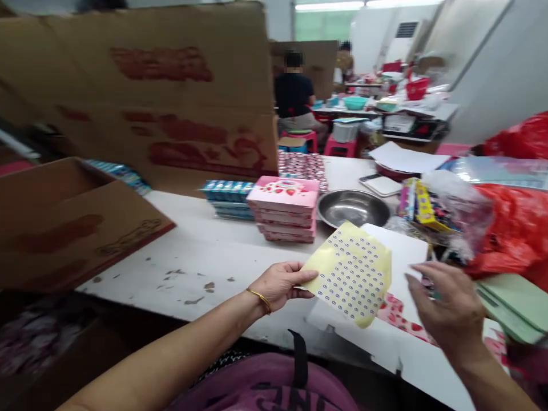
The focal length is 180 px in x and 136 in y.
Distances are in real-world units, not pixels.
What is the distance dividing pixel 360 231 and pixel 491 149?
3.949 ft

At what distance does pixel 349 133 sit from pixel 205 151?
5.341 feet

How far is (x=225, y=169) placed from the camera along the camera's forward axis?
756mm

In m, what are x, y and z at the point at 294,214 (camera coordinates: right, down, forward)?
(0.064, 0.034, 0.526)

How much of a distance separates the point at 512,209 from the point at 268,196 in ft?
2.122

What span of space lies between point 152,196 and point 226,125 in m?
0.674

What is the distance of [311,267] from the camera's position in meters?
0.288

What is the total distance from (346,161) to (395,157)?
0.266 meters

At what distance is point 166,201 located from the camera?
3.069 feet

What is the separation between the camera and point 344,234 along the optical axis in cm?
32.0

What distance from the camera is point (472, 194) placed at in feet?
1.578

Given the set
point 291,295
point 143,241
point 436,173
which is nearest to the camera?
point 291,295

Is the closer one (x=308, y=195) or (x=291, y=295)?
(x=291, y=295)

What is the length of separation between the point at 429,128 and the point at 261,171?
1.218 metres

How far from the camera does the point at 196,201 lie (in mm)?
900

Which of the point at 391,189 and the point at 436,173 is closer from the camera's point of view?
the point at 436,173

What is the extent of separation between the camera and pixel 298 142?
5.483 ft

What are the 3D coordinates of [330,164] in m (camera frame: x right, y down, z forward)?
(0.355, -0.340, 1.087)

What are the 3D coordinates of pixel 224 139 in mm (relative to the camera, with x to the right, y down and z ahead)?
(-152, -277, 602)

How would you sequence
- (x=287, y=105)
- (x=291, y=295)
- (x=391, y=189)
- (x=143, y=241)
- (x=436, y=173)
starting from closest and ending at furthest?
(x=291, y=295) → (x=436, y=173) → (x=143, y=241) → (x=391, y=189) → (x=287, y=105)

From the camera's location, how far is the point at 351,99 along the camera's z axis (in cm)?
213.6

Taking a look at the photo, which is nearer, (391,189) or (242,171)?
(242,171)

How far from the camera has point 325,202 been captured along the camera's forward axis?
69.1cm
